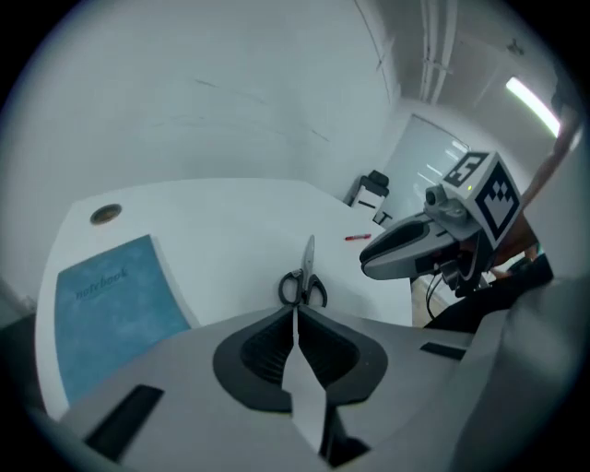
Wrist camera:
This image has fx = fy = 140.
The spot at pixel [293, 266] and the spot at pixel [285, 119]: which of them is farther from the lens?

The more distant is the spot at pixel [285, 119].

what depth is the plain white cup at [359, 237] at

I'd need a view that shows the plain white cup, and this one doesn't.

Can the camera see the scissors right now? Yes or no?

yes

which is nearer, the spot at pixel [297, 206] or the spot at pixel [405, 181]

The spot at pixel [297, 206], by the look of it.

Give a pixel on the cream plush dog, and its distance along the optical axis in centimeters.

I can't find the cream plush dog in this picture.

